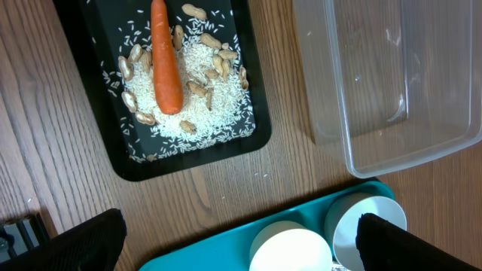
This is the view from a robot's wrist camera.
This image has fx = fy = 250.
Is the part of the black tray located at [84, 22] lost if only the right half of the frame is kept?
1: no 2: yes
2: yes
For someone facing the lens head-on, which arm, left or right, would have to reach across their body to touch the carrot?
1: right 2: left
2: left
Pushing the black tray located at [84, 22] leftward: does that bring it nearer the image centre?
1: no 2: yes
1: no
